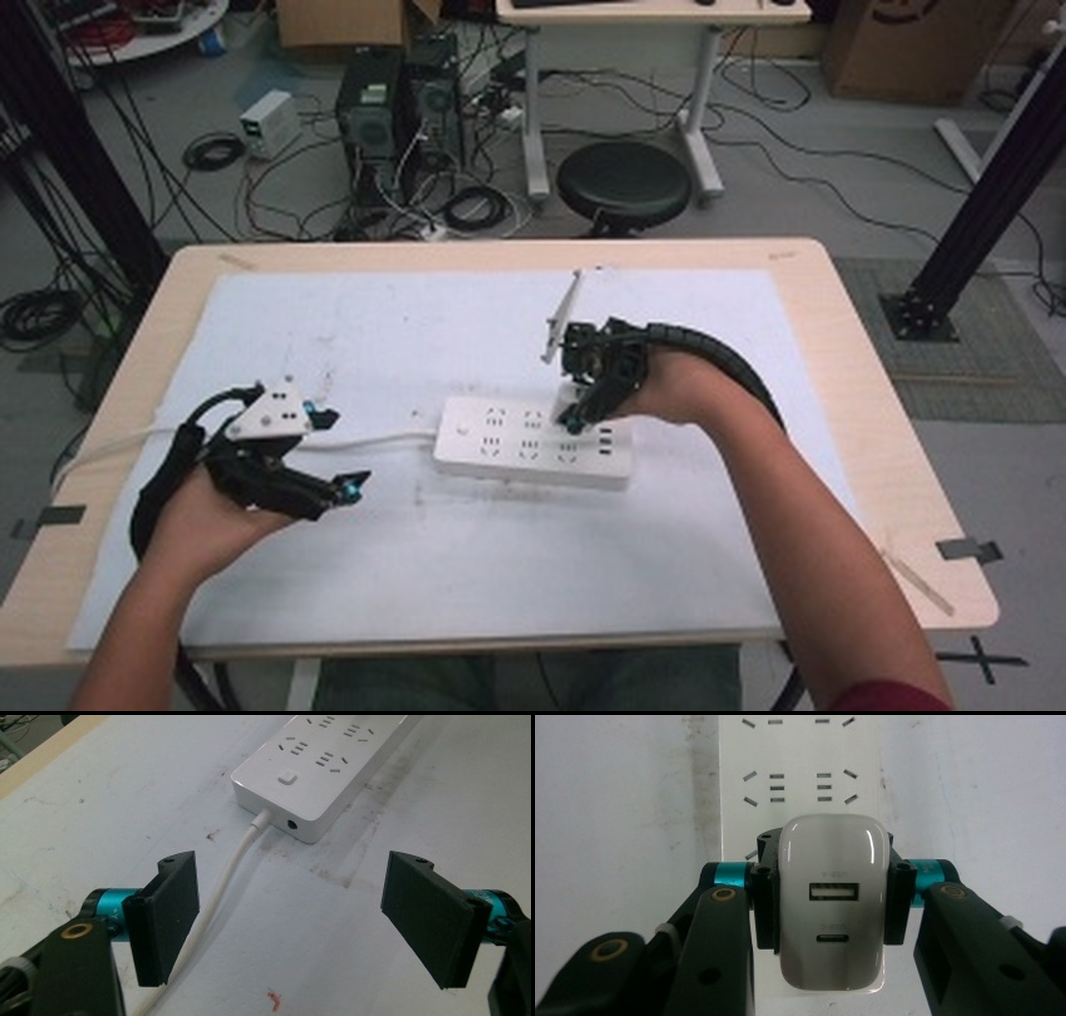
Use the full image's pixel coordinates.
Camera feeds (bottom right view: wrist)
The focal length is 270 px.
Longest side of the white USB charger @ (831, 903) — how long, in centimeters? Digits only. 6.0
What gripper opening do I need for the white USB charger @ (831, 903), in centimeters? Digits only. 3.4
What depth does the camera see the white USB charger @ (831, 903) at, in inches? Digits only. 3.5
